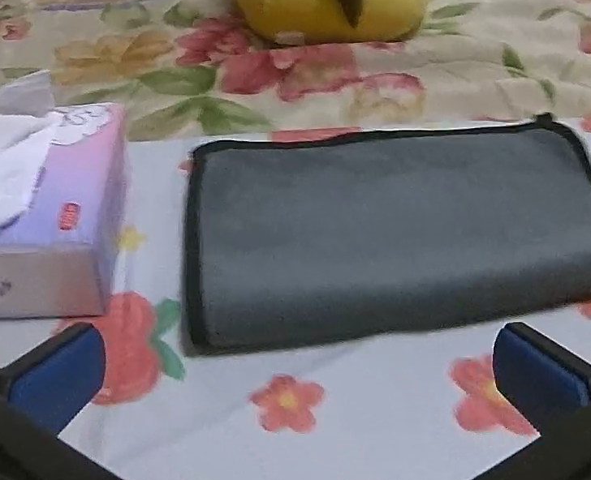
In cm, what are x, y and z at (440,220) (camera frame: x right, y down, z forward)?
(9.2, -1.2, 37.8)

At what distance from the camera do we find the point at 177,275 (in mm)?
361

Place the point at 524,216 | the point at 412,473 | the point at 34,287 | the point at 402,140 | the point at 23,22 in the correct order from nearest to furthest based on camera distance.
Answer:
the point at 412,473 → the point at 34,287 → the point at 524,216 → the point at 402,140 → the point at 23,22

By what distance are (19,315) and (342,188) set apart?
22.6cm

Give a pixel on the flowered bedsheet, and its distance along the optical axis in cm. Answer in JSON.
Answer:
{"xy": [364, 407], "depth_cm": 29.0}

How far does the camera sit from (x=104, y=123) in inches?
15.21

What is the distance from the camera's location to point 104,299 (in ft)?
1.08

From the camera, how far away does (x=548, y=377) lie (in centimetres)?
11.2

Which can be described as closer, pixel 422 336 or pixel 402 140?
pixel 422 336

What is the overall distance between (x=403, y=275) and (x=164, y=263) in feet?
0.48

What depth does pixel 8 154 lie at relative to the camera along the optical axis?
337 millimetres

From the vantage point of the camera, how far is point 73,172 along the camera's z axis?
339 mm

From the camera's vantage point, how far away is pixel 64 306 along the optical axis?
1.065ft

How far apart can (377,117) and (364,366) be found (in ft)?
0.98

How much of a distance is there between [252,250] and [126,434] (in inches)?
5.12

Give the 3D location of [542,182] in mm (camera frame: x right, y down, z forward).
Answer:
(180, -40, 412)

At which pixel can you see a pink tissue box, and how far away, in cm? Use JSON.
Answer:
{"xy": [39, 212], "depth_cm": 31.1}

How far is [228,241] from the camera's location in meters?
0.36

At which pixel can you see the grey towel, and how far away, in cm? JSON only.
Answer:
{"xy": [404, 220], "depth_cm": 37.9}

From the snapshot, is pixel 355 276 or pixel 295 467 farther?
pixel 355 276
